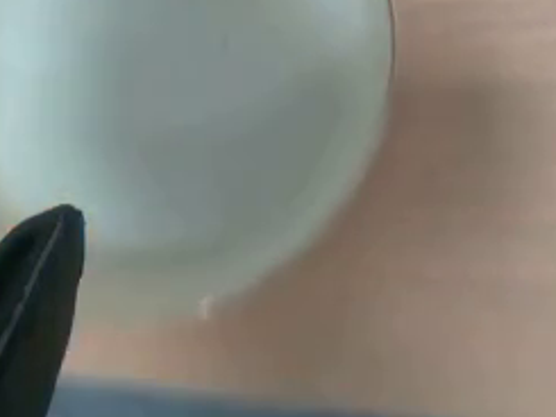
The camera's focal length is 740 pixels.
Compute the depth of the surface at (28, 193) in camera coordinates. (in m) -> approx. 0.216 m
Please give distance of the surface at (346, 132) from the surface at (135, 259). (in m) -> approx. 0.065 m
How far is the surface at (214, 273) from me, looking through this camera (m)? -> approx. 0.187 m
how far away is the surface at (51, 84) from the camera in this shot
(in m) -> approx. 0.219 m
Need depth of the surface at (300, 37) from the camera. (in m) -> approx. 0.194 m
